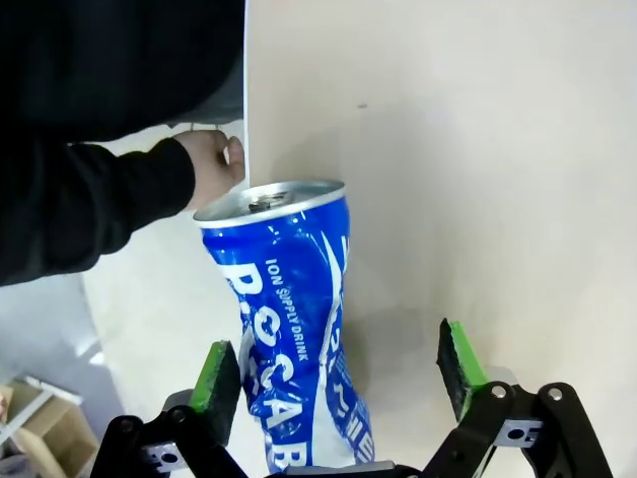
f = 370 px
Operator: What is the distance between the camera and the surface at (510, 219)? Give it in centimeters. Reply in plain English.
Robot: It's roughly 13.5 centimeters from the lens.
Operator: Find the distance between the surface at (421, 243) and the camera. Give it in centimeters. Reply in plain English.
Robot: Around 14.3 centimeters.
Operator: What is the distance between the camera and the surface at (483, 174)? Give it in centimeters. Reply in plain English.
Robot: 13.2 centimeters or so.
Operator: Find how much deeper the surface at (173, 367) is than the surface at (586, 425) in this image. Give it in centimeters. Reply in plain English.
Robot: 124.7 centimeters.
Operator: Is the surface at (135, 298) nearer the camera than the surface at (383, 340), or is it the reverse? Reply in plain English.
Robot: Should be the surface at (383, 340).
